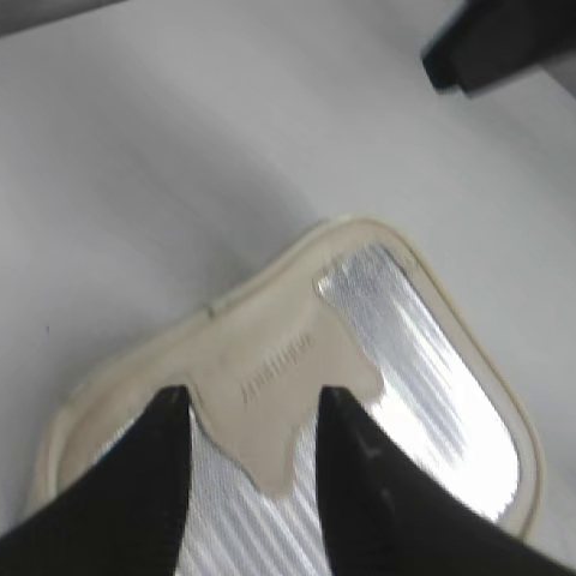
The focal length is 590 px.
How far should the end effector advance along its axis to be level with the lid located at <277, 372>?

About 0.086 meters along the axis.

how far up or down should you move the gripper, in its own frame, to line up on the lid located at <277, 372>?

Shift 0.036 meters down.

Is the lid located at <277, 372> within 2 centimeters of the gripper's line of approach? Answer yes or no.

no

